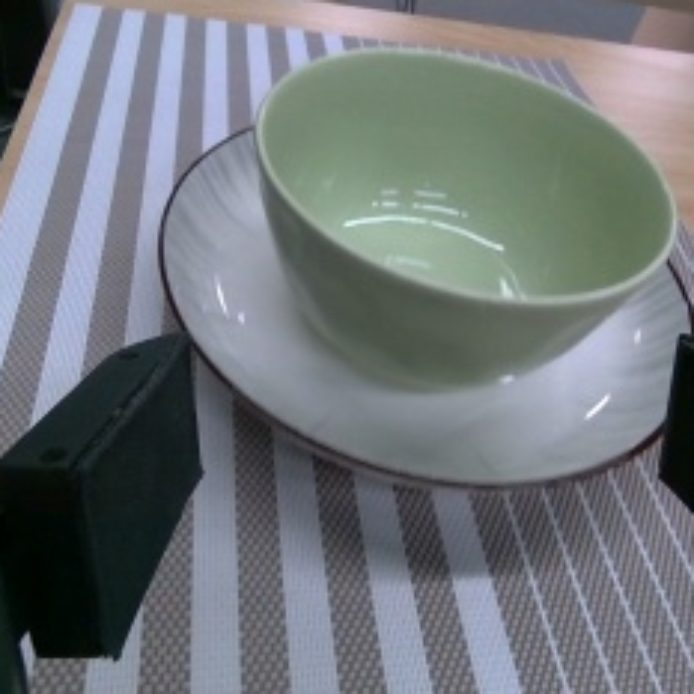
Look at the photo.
- Give me the range from the camera to the white plate located at <540, 427>.
A. 10 centimetres B. 14 centimetres C. 7 centimetres D. 21 centimetres
- D
- Check whether the width of the bowl located at <469, 207> is under 4.7 centimetres.
A. Yes B. No
- B
- checking depth order, the bowl located at <469, 207> or the placemat located at <347, 582> nearer the camera?
A. the placemat B. the bowl
- A
